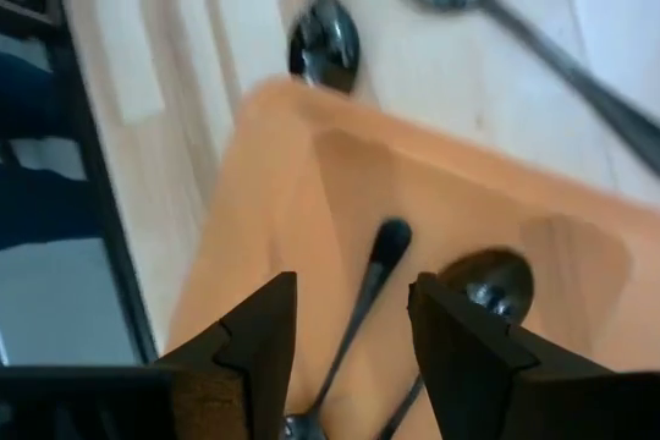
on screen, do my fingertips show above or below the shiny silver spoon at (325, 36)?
below
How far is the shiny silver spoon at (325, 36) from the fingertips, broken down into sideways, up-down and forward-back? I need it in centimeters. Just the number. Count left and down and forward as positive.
[0.6, -7.4, 12.7]
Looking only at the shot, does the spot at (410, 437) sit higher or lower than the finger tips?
lower
